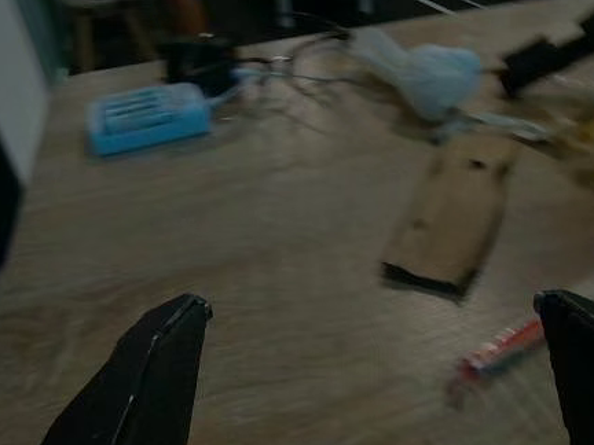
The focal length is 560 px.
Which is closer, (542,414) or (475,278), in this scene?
(542,414)

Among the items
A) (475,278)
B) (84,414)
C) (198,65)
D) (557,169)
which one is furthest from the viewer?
(198,65)

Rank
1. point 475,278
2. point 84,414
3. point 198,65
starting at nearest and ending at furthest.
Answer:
point 84,414 → point 475,278 → point 198,65

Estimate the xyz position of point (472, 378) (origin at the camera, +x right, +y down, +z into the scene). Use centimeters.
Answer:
(6.8, 6.0, 21.3)

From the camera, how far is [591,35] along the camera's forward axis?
0.40 meters

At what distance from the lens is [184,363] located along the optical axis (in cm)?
9.5

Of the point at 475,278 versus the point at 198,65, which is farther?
the point at 198,65

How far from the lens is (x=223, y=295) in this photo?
0.892 feet

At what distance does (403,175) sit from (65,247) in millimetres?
200

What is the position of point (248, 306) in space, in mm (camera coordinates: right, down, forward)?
(-22, 39, 263)

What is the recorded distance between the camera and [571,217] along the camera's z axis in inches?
11.42

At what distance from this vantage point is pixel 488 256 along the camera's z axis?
274mm

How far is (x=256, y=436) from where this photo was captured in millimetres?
204

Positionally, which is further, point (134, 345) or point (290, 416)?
point (290, 416)

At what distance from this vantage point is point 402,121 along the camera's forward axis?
0.41m

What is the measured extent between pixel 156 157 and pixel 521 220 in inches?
9.66

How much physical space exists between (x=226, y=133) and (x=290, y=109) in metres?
0.06

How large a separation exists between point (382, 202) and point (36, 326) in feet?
0.62

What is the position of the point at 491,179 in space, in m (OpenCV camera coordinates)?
(0.111, -0.025, 0.316)

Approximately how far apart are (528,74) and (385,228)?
20.3 cm

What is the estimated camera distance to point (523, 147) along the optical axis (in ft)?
1.16

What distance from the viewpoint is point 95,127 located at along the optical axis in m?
0.41

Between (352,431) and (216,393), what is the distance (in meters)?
0.06
